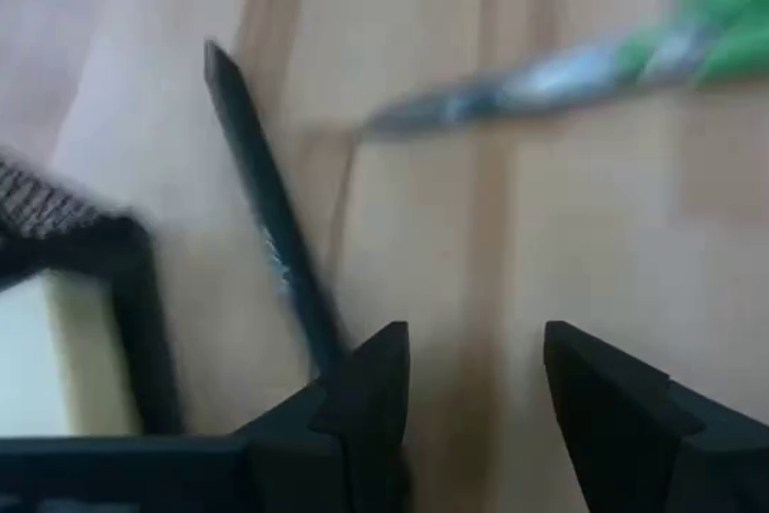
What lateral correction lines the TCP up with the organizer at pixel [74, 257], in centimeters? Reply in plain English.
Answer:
With respect to the gripper tips, the lateral displacement of the organizer at pixel [74, 257] is 9.6 centimeters left.
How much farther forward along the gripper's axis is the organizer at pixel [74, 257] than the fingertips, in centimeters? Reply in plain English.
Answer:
In the pointing direction, the distance still to close between the jaws and the organizer at pixel [74, 257] is 0.5 centimeters.
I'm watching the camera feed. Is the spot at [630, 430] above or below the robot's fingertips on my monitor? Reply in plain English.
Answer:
In the frame, the spot at [630, 430] is below the robot's fingertips.
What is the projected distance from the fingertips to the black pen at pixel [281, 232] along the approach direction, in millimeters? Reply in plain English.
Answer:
The forward offset of the black pen at pixel [281, 232] from the gripper's fingertips along the gripper's axis is 18 millimeters.
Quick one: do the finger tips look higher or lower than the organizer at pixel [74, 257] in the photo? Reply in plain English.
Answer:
The finger tips are lower in the photo.
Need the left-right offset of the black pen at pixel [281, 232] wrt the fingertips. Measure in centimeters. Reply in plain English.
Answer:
In the left-right direction, the black pen at pixel [281, 232] is displaced from the claw by 5.0 centimeters left.
